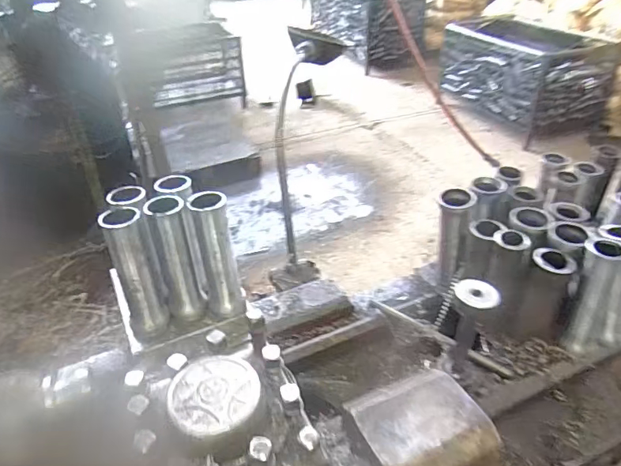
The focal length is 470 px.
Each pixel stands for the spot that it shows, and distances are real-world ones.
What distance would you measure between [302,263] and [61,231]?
1637 mm

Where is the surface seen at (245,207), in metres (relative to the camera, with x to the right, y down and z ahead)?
(-0.363, -0.143, 2.628)

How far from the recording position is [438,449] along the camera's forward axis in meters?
0.492

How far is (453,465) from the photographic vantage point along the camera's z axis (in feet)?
1.599

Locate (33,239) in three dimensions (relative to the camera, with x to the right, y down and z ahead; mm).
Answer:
(-1192, 29, 2030)

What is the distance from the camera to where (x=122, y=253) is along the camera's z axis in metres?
0.626

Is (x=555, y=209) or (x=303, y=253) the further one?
(x=303, y=253)

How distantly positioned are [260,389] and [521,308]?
482 millimetres

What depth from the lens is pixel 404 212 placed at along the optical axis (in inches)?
103.77

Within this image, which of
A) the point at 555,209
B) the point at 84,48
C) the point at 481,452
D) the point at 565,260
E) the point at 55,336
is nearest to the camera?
the point at 481,452

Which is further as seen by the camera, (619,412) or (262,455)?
(619,412)

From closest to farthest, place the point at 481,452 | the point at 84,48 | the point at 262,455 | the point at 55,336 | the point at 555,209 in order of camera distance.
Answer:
the point at 262,455, the point at 481,452, the point at 555,209, the point at 55,336, the point at 84,48

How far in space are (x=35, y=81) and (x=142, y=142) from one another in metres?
0.502

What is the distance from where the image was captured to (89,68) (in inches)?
78.80

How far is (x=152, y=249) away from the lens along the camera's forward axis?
25.65 inches

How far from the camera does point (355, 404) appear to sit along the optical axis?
54.8cm

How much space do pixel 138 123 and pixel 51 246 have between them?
673 mm

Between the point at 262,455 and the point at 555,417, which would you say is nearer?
the point at 262,455

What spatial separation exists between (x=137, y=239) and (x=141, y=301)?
0.327ft

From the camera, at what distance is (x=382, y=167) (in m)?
2.903

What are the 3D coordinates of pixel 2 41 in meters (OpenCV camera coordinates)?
(-1.322, -0.823, 2.026)

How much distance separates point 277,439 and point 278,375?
6.7 centimetres

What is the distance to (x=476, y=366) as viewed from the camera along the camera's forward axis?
27.98 inches
